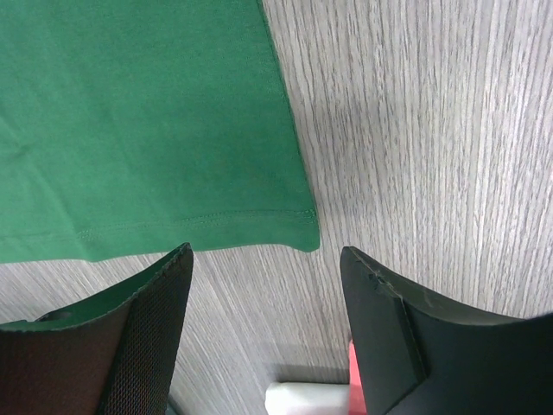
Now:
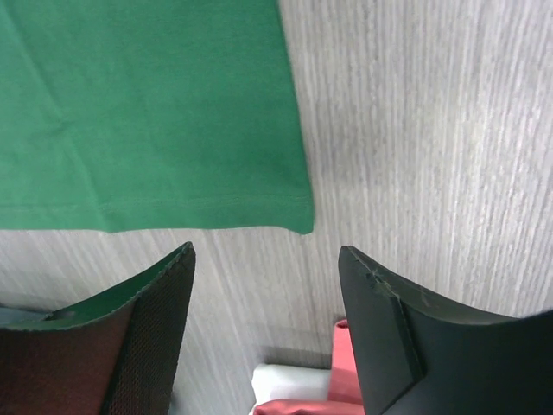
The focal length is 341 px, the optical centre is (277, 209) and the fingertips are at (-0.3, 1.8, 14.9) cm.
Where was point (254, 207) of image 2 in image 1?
[250, 225]
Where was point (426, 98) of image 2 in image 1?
[445, 88]
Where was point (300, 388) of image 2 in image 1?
[317, 407]
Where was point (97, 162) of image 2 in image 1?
[67, 187]
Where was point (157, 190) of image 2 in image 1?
[139, 213]
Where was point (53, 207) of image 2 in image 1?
[27, 238]
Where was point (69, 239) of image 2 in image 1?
[52, 270]
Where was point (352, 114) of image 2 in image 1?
[356, 113]
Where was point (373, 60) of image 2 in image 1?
[378, 45]
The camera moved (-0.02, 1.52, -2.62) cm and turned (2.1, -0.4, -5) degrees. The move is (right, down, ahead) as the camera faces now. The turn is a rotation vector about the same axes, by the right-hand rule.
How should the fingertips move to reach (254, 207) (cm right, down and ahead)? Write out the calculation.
In image 1: (250, 225)
Lens distortion: small
With the camera's turn undone = (250, 225) rotated by (-2.1, 0.4, 5) degrees = (250, 235)
Shift in y = 235 − 207 = 28 px
Pixels from centre = 235 − 209 = 26 px
Depth = (focal length × move down − pixels from centre × move ahead) / shift = (341 × 1.52 − 26 × (-2.62)) / 28 = (518.32 − (-68.12)) / 28 = 586.44 / 28 = 20.9 cm
Right of the camera = (x − centre x) × depth / focal length = (254 − 277) × 20.9 / 341 = -1.4 cm
Down from the camera = (y − centre y) × depth / focal length = (207 − 209) × 20.9 / 341 = -0.1 cm
Offset = (right, down, depth) − fingertips = (-1.4, -0.1, 20.9) − (-0.3, 1.8, 14.9) = (-1.1, -1.9, 6.0) cm
If I closed now, would that point be between the fingertips? no
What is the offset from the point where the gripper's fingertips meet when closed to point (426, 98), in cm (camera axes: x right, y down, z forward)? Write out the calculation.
In image 1: (445, 88)
Lens distortion: small
With the camera's turn undone = (445, 88) rotated by (-2.1, 0.4, 5) degrees = (455, 116)
Shift in x = 455 − 426 = 29 px
Pixels from centre = 455 − 277 = 178 px
Depth = (focal length × move right − pixels from centre × move ahead) / shift = (341 × (-0.02) − 178 × (-2.62)) / 29 = (-6.82 − (-466.36)) / 29 = 459.54 / 29 = 15.8 cm
Right of the camera = (x − centre x) × depth / focal length = (426 − 277) × 15.8 / 341 = 6.9 cm
Down from the camera = (y − centre y) × depth / focal length = (98 − 209) × 15.8 / 341 = -5.1 cm
Offset = (right, down, depth) − fingertips = (6.9, -5.1, 15.8) − (-0.3, 1.8, 14.9) = (7.2, -6.9, 0.9) cm
If I closed now, would that point be between the fingertips? no
